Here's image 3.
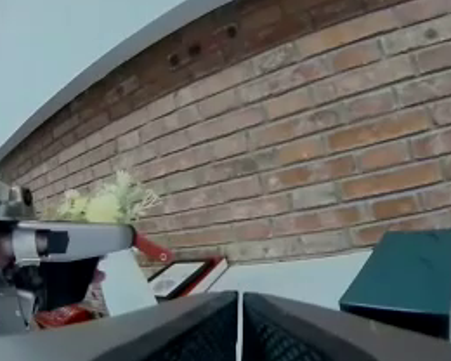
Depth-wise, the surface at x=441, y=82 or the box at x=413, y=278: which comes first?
The box at x=413, y=278.
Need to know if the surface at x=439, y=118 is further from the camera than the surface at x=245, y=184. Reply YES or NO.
NO.
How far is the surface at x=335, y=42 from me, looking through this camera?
524 millimeters.
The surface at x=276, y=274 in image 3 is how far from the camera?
633 millimeters.
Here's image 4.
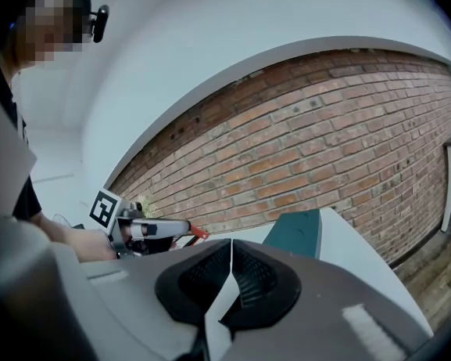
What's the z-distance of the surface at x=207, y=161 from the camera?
602 millimeters.
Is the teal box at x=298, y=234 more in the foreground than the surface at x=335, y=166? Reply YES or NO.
YES.
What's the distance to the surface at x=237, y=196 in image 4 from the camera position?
571 millimeters.
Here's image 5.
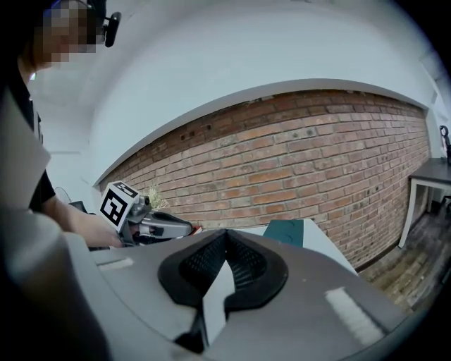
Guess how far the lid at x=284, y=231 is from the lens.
358 millimeters.
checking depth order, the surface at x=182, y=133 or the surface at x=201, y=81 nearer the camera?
The surface at x=201, y=81.
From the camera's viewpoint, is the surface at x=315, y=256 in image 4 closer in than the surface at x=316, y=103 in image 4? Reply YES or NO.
YES.
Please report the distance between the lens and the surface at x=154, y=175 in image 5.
751 millimeters.
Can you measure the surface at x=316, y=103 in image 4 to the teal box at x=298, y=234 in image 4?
523 millimeters.
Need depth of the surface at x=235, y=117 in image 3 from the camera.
673 millimeters.
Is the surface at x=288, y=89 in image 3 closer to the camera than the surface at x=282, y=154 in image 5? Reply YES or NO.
NO.
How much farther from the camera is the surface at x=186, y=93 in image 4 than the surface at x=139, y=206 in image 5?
255 millimeters.
